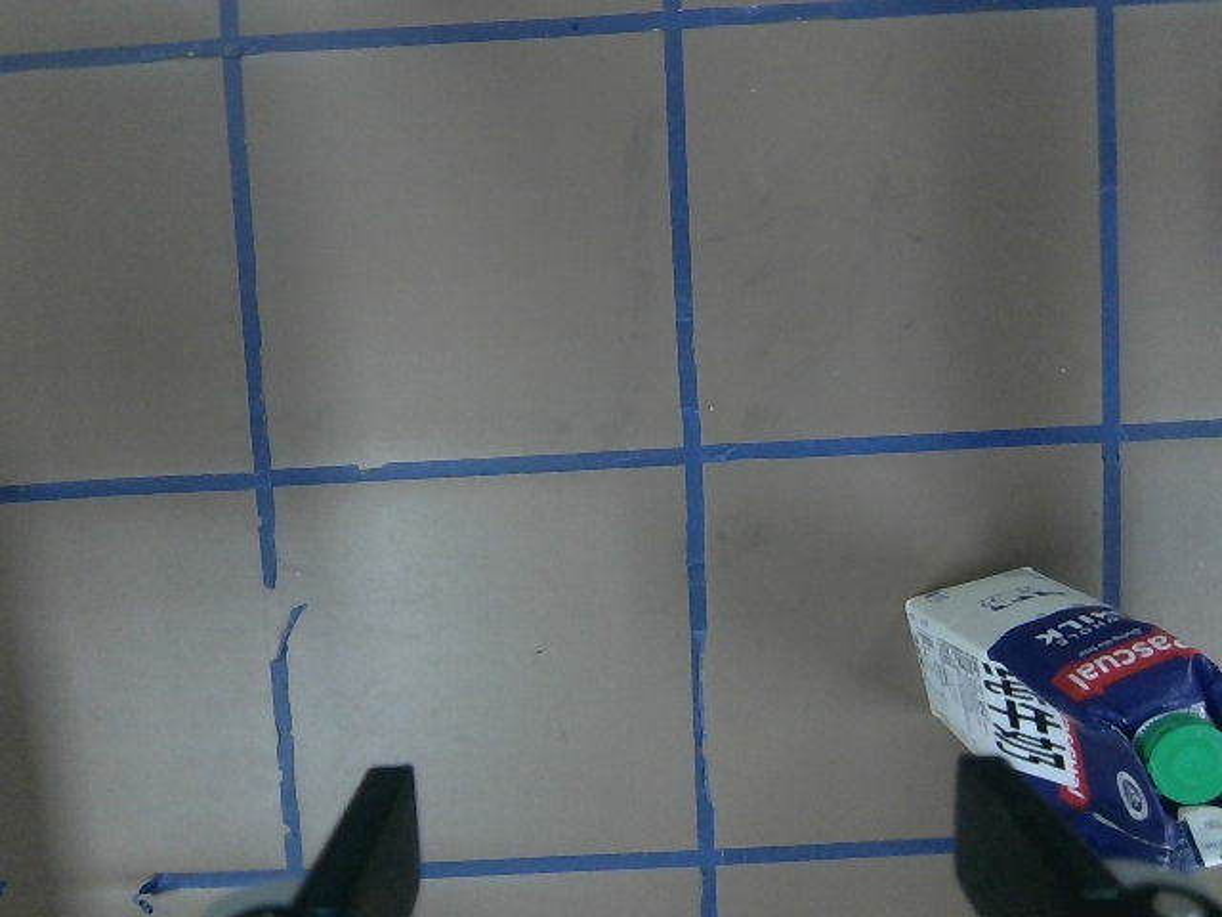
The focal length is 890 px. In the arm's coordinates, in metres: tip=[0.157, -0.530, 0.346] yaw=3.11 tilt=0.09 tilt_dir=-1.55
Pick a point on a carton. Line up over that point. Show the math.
Carton: pixel (1041, 682)
Spot straight below the gripper: (641, 545)
Offset right in the picture ≈ 0.159 m
Offset up in the picture ≈ -0.041 m
Picture right, in the arm's axes = (cos(yaw), sin(yaw)) = (cos(3.11), sin(3.11)) = (-1.000, 0.032)
Picture up, in the arm's axes = (-sin(yaw), cos(yaw)) = (-0.032, -1.000)
Move = offset right · picture right + offset up · picture up = 0.159 · (-1.000, 0.032) + (-0.041) · (-0.032, -1.000) = (-0.158, 0.046) m
Goal = tip + move = (0.157, -0.530) + (-0.158, 0.046) = (-0.001, -0.484) m
Length of the move = √((-0.158)² + 0.046²) = 0.165 m
Already lined up (within 0.02 m)? 0.165 ≥ 0.02, so no
